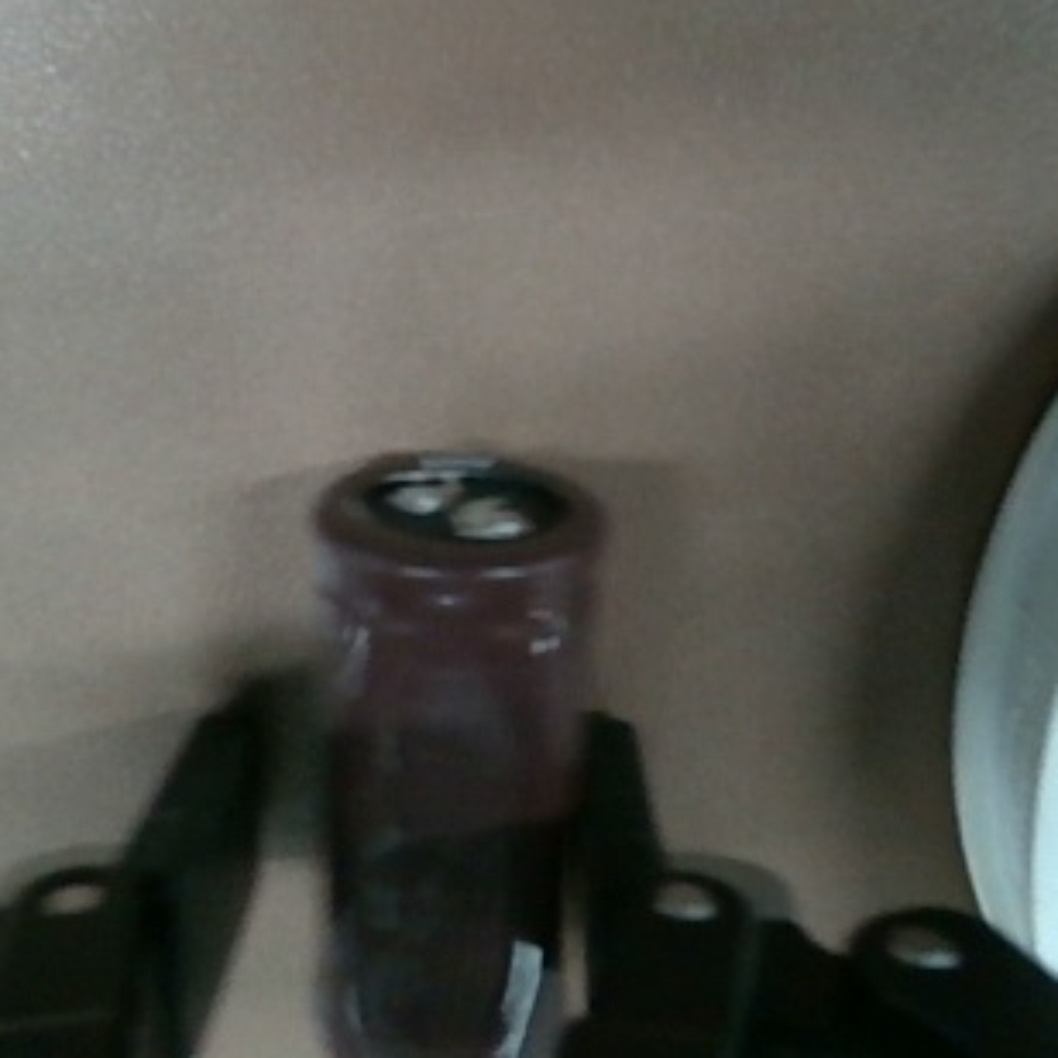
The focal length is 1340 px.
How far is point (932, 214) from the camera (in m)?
0.142
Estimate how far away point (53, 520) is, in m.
0.151
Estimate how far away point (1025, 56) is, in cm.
13.8
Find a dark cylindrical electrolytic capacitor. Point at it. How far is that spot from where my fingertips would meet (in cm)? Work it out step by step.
Where the fingertips would meet: pixel (408, 840), depth ≈ 16.4 cm
Dark cylindrical electrolytic capacitor: pixel (455, 554), depth ≈ 12.6 cm
Ahead = object depth - fingertip depth = 12.6 - 16.4 = -3.8 cm
Right of the fingertips ≈ 0.7 cm
Down from the fingertips ≈ -4.2 cm
Distance = sqrt(ahead^2 + right^2 + down^2) = sqrt((-3.8)^2 + 0.7^2 + (-4.2)^2) = 5.7 cm
